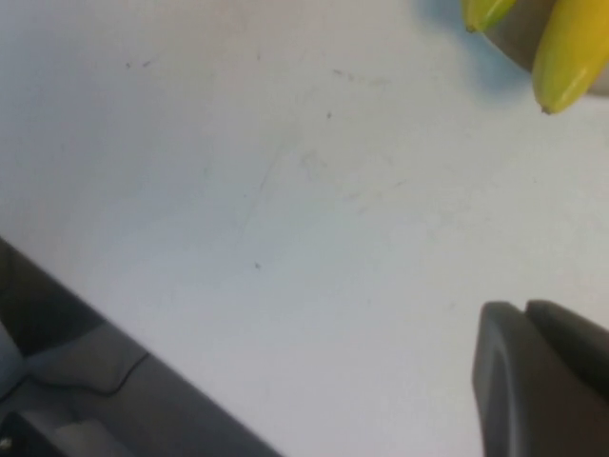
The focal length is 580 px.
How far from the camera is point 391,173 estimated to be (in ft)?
1.067

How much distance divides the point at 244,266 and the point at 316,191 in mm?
60

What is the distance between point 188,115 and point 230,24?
0.061 metres

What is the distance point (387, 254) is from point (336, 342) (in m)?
0.056

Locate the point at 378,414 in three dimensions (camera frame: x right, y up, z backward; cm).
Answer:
(4.0, -9.2, -30.7)

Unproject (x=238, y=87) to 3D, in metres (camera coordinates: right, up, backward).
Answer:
(-0.038, 0.092, -0.346)

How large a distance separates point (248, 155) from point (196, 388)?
13.7 centimetres

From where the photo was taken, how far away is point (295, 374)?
1.040ft

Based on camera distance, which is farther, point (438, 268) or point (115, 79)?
point (115, 79)

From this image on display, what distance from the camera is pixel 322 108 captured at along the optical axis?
33.6cm

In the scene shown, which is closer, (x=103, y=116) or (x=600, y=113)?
(x=600, y=113)

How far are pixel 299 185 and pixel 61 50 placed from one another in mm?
177

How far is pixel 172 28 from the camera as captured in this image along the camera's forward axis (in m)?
0.357

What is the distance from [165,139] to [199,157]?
0.081 feet

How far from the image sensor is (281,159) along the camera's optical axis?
0.336 m

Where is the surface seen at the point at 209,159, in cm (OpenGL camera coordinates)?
(-5.5, 4.8, -34.3)

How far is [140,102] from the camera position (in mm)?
354

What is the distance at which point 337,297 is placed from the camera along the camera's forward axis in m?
0.320

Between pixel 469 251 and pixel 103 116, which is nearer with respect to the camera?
pixel 469 251

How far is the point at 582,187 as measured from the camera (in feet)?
1.013

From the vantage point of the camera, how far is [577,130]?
313 millimetres
